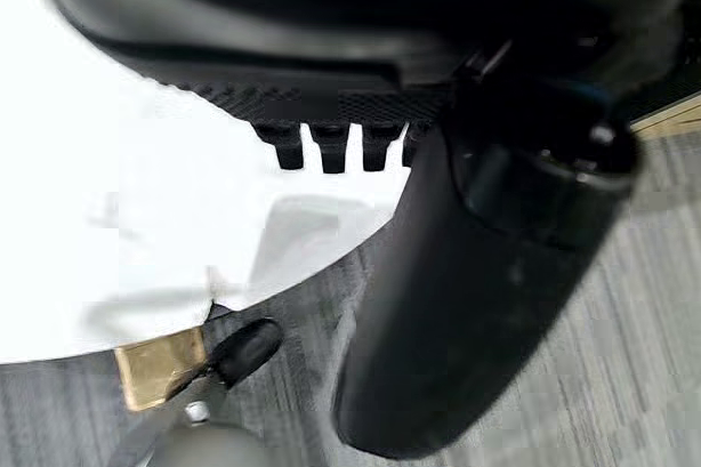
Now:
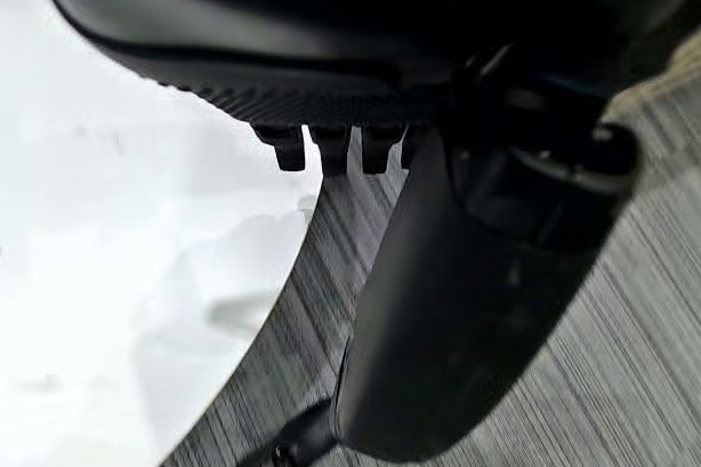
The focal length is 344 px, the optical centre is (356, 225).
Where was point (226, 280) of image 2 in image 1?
hidden
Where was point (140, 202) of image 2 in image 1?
hidden
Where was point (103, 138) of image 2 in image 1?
hidden
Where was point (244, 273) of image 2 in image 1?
hidden
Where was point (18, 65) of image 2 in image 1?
out of view
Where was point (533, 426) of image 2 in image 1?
hidden
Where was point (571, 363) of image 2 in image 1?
hidden
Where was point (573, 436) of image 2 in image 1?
[530, 390]
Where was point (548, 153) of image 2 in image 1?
on the gripper
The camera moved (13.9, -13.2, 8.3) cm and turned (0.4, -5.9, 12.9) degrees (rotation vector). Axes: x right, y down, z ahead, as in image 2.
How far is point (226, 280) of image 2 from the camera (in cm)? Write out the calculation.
Same point in image 1: hidden, so can't triangulate
Estimated depth ≈ 23.2 cm
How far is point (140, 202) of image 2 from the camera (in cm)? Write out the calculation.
Same point in image 1: hidden, so can't triangulate
Estimated depth ≈ 23.3 cm
